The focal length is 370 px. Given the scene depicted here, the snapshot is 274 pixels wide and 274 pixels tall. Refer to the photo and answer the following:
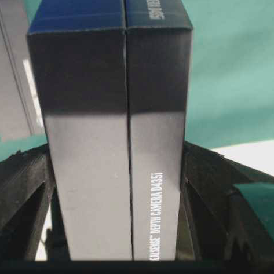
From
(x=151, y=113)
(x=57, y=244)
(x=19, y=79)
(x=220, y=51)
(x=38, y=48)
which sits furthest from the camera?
(x=220, y=51)

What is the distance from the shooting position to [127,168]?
0.151 metres

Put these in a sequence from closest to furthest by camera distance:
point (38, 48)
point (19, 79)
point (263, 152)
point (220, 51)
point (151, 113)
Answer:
1. point (38, 48)
2. point (151, 113)
3. point (19, 79)
4. point (220, 51)
5. point (263, 152)

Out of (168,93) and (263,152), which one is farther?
(263,152)

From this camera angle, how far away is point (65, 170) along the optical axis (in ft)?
0.491

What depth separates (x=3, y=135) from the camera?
0.366 meters

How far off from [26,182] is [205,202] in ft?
0.212

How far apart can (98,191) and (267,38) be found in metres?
0.413

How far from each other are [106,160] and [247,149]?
48.2 centimetres

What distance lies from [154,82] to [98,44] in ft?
0.078

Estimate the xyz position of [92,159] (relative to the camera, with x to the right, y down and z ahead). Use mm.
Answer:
(-18, 9, 147)

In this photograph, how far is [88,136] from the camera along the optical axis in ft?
0.461

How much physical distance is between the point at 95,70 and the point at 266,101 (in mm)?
472

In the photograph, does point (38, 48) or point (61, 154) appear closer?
point (38, 48)

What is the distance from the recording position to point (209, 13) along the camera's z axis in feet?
1.479

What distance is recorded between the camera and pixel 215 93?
1.698ft

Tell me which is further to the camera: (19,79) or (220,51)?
(220,51)

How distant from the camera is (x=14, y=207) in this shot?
0.119 metres

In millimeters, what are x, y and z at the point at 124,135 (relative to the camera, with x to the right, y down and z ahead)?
(-5, 0, 142)

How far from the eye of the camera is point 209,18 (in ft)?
1.493

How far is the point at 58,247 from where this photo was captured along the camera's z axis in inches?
16.26

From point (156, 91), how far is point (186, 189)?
46mm

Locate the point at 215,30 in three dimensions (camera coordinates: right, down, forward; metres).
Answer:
(0.098, -0.132, 0.466)
